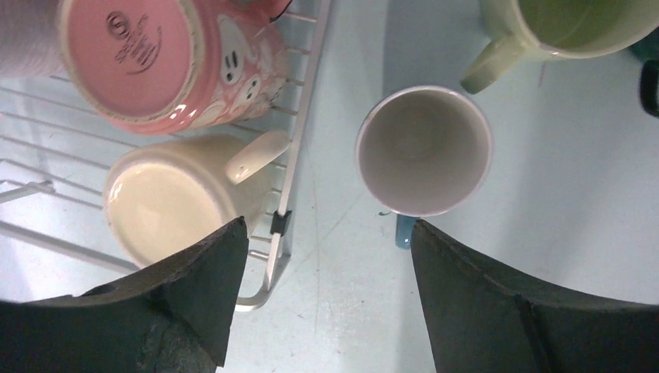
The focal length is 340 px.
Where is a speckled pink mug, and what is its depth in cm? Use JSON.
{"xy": [177, 62], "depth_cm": 15.6}
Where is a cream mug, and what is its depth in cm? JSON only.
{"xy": [584, 22], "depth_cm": 24.4}
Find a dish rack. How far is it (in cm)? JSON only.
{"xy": [62, 147], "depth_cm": 37.1}
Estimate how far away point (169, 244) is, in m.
0.229
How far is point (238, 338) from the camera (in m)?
0.414
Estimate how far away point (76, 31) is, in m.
0.160
